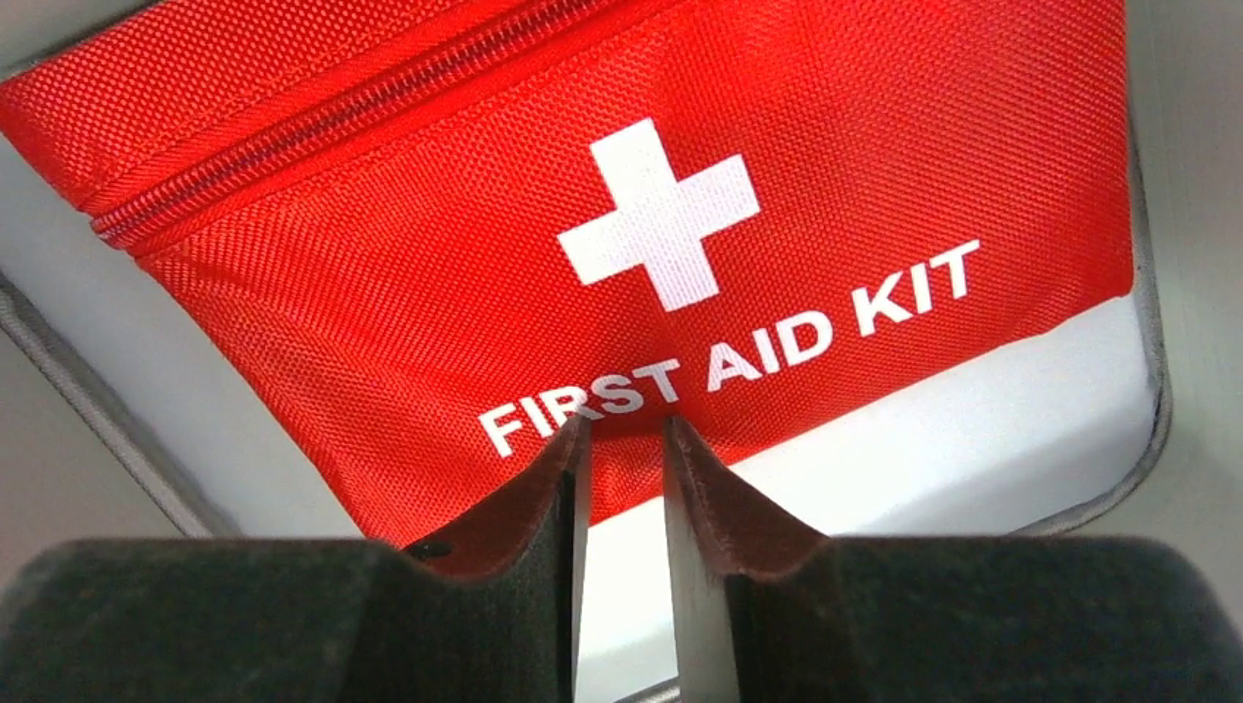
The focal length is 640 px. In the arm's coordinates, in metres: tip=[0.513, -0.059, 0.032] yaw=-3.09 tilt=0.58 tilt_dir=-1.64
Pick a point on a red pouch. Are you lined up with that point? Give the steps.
Red pouch: at (503, 213)
Going straight down, the gripper lands at: (626, 426)
Error right in the image ≈ -0.023 m
Error up in the image ≈ 0.050 m
Image right, in the arm's axes = (cos(yaw), sin(yaw)) = (cos(-3.09), sin(-3.09)) = (-0.999, -0.052)
Image up, in the arm's axes = (-sin(yaw), cos(yaw)) = (0.052, -0.999)
Move = error right · image right + error up · image up = -0.023 · (-0.999, -0.052) + 0.050 · (0.052, -0.999) = (0.026, -0.049) m
New position = tip + move = (0.513, -0.059) + (0.026, -0.049) = (0.539, -0.108) m
Distance to move = √(0.026² + (-0.049)²) = 0.055 m
Lined up (within 0.02 m)? 0.055 ≥ 0.02, so no
